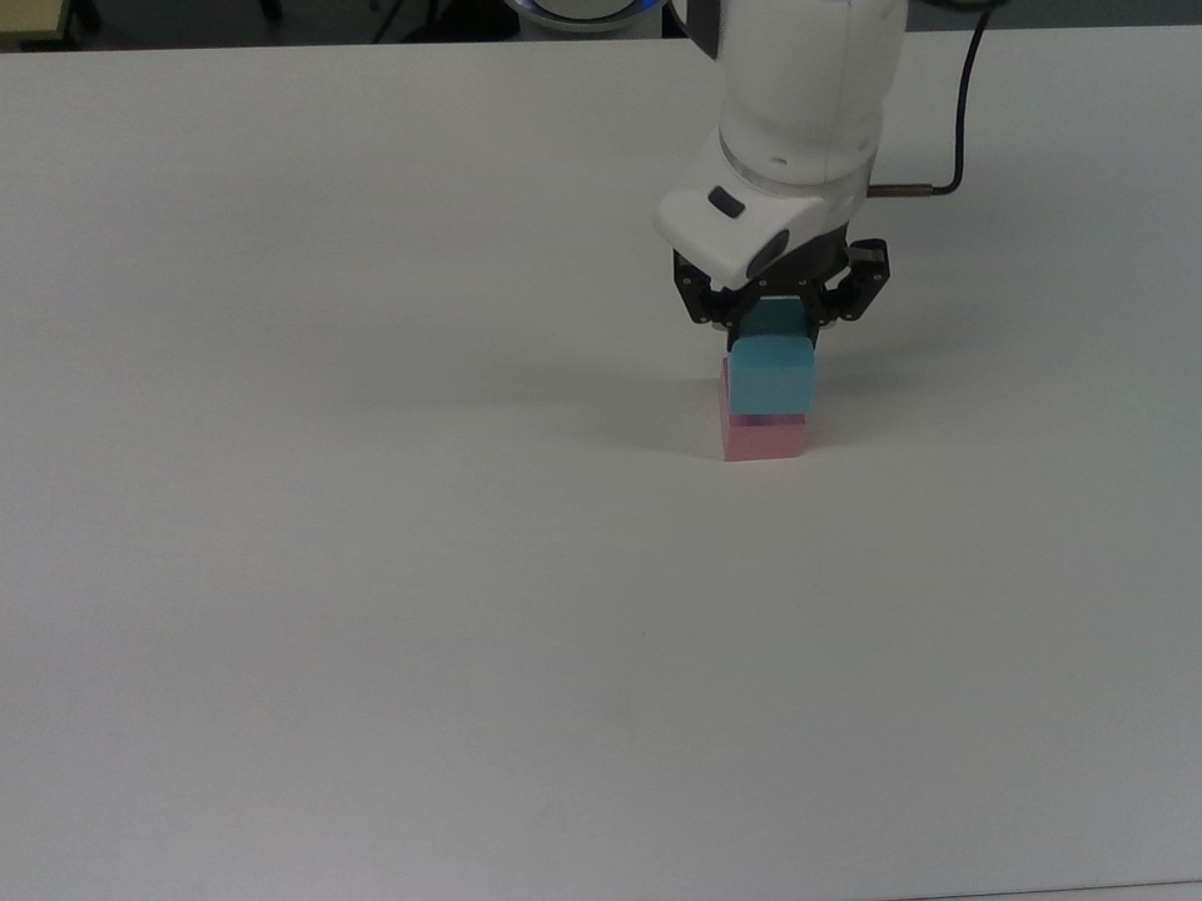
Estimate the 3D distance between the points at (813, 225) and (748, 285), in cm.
11.5
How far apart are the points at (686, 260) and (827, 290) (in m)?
0.110
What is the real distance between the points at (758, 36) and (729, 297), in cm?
26.9
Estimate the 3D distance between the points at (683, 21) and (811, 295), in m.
0.210
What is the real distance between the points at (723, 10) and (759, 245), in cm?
11.8
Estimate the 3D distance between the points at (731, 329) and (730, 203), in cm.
18.4
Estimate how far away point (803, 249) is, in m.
0.649
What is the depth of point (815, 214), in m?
0.600
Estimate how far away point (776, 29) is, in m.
0.500
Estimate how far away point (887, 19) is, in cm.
50.0
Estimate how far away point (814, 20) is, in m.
0.490
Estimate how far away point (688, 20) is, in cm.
57.3
